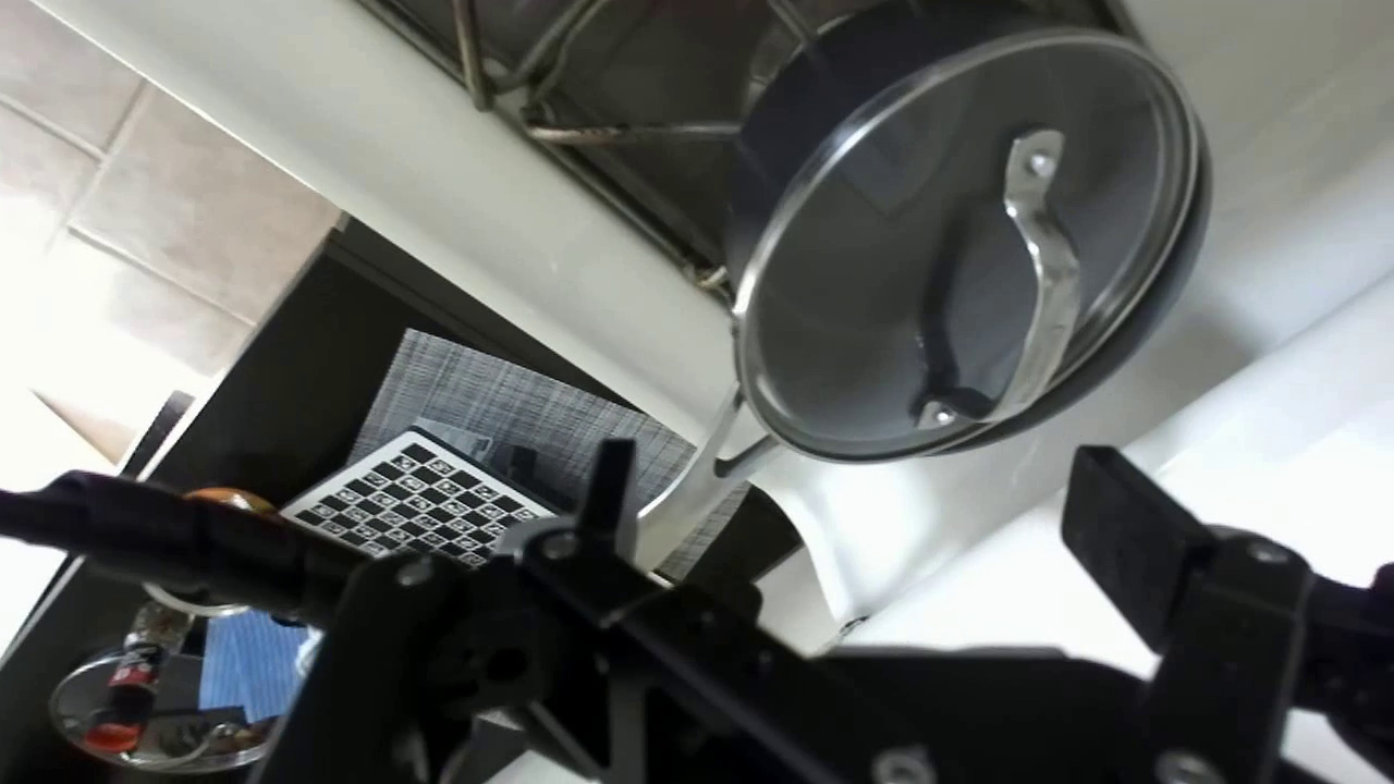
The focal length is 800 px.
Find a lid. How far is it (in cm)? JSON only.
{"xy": [965, 243], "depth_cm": 26.2}
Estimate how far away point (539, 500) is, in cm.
61.2
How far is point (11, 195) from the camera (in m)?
1.164
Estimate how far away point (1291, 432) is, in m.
0.314
